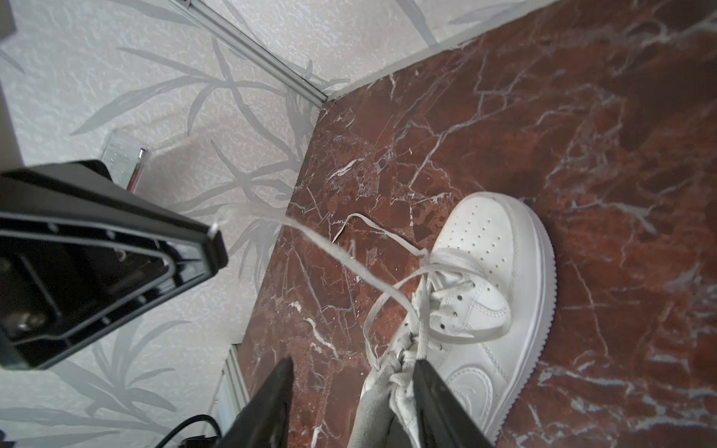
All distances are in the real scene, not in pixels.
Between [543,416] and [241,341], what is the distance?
2.507ft

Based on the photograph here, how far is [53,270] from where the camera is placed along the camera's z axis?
93 mm

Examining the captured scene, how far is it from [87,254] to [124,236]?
35 millimetres

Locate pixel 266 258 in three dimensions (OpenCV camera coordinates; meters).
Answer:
(-0.251, 0.094, 0.762)

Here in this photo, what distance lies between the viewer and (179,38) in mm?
570

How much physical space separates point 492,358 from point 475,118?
0.26 meters

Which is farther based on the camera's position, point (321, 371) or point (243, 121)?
point (243, 121)

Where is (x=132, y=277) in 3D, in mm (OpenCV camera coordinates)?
(-103, 23, 119)

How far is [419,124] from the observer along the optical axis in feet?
1.28

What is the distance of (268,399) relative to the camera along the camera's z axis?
73 mm

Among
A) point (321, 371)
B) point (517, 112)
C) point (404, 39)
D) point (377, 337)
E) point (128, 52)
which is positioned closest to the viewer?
point (517, 112)

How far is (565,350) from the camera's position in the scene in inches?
7.73

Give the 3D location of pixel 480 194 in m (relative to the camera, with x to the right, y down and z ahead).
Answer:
(0.121, -0.027, 0.233)

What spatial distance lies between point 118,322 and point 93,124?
2.130ft

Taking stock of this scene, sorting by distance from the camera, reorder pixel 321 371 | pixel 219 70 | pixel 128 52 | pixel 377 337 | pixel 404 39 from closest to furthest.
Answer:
pixel 377 337
pixel 321 371
pixel 404 39
pixel 128 52
pixel 219 70

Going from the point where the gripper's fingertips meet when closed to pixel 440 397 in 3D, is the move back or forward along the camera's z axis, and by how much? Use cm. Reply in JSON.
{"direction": "back", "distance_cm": 2.2}

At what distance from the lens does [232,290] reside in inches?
28.55

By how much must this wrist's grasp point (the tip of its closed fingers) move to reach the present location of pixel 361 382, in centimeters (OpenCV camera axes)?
(1.8, 14.7, 24.6)

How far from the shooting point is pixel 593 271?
196 mm

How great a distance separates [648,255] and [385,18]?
1.512 feet

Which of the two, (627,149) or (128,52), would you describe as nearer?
(627,149)

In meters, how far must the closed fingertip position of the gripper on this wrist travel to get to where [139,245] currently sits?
0.09

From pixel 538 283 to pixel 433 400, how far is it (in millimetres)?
177

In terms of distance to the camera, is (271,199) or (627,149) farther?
(271,199)

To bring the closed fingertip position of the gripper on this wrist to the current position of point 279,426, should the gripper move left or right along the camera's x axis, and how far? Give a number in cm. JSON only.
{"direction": "left", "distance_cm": 2.0}

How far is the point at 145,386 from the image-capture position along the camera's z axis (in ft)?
2.12

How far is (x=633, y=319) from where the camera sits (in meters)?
0.17
